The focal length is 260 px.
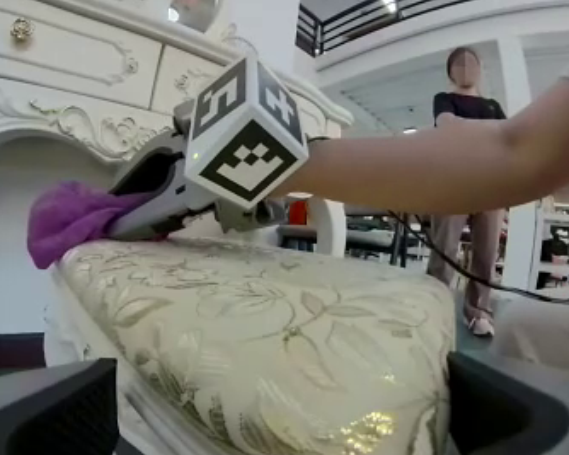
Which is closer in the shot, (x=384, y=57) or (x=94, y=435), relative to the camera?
(x=94, y=435)

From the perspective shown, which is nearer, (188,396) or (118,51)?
(188,396)

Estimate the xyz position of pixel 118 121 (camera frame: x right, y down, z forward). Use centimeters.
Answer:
(-23.2, -15.0, 31.3)

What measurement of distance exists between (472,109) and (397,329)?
1.433 metres

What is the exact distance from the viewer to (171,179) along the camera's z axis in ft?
0.681

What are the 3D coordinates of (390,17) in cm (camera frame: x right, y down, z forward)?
(133.6, -268.8, 263.3)

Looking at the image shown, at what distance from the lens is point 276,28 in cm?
98.2

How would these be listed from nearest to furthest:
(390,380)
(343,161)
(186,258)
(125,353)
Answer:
(390,380) < (125,353) < (186,258) < (343,161)

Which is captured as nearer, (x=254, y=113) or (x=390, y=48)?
(x=254, y=113)

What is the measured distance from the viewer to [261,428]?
0.051 meters

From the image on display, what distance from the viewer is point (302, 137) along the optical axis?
0.185 meters

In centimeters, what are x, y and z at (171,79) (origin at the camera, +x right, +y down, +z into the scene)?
(-18.1, -23.8, 36.4)

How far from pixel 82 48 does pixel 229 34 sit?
71.4 centimetres

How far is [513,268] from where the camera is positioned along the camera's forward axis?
1.726 meters

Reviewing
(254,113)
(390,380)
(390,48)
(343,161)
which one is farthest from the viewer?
(390,48)

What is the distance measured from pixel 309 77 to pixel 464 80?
2.504m

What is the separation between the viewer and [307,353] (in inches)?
2.72

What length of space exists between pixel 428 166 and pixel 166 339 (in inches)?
8.98

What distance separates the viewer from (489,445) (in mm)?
58

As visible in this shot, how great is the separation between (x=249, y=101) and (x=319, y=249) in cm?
54.4

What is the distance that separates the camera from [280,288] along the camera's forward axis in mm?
119

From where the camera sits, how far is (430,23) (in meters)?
2.045

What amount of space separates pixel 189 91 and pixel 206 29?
61.4 centimetres
